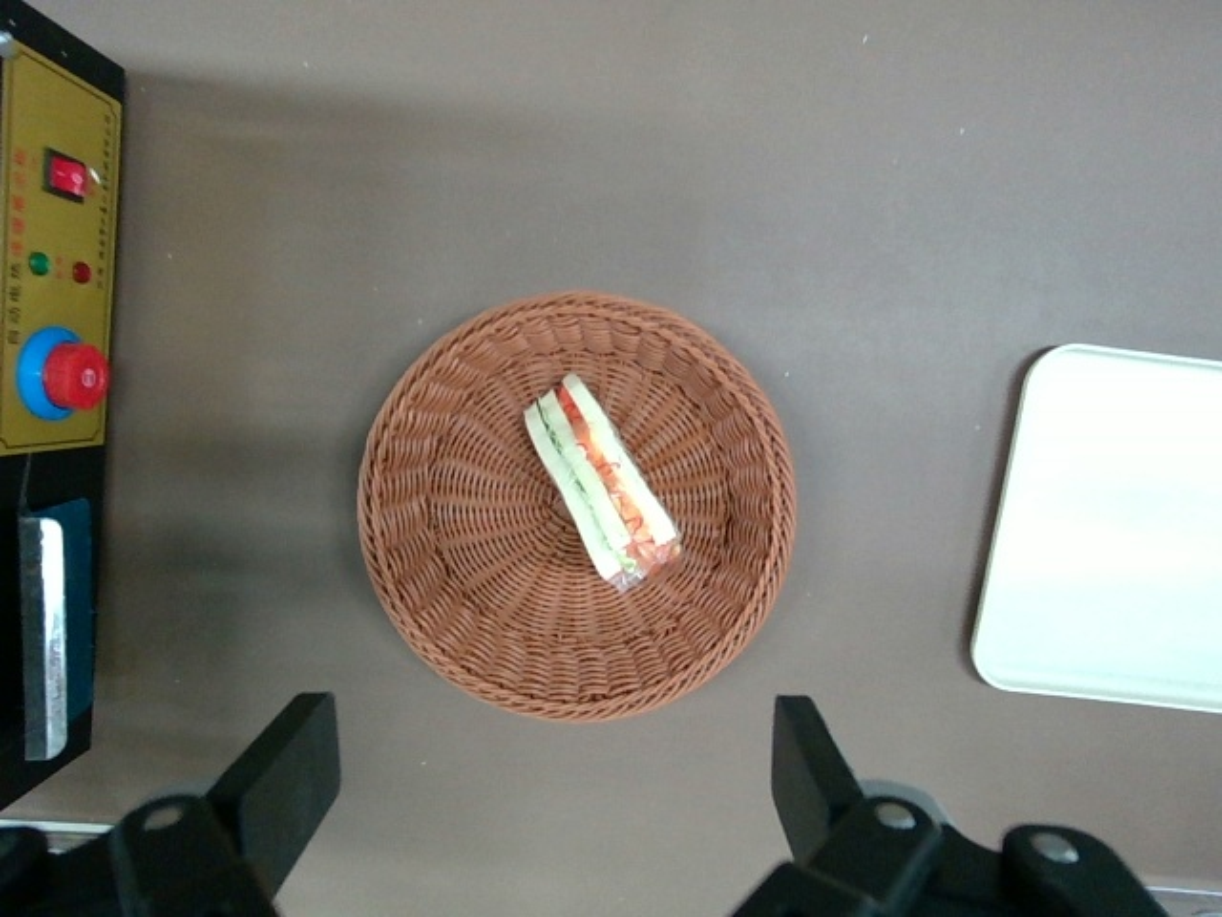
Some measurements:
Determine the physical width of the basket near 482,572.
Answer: 11.7 in
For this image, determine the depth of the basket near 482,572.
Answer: 21.7 in
